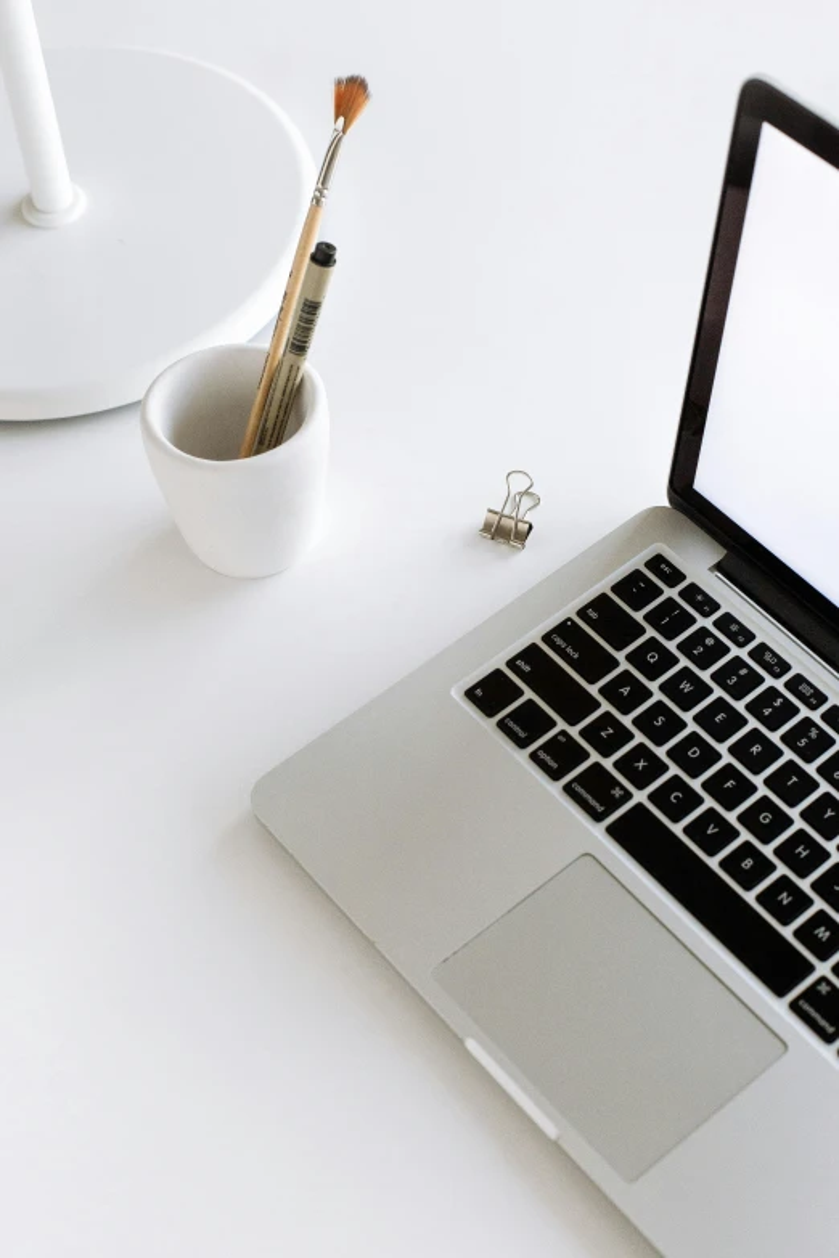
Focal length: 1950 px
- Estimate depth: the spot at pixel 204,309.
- 0.850 metres
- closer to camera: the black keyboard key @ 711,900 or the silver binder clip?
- the black keyboard key
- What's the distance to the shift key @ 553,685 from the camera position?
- 0.759 metres
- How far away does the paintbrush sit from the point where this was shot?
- 0.722 metres
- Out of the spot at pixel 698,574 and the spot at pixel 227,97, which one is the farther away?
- the spot at pixel 227,97
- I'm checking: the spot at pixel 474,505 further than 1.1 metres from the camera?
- no
